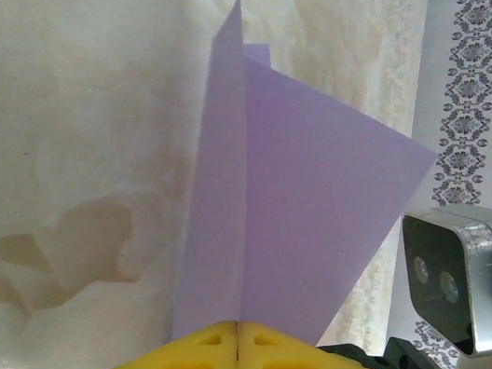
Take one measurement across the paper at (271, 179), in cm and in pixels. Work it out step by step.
Actual span ≈ 9.9 cm
Edges: (173, 332), (326, 96)
Span in pixels = √((326 − 173)² + (332 − 96)²) = 281 px
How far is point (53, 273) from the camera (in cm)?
9.3
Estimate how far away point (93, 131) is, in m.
0.098
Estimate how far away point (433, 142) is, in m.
0.632
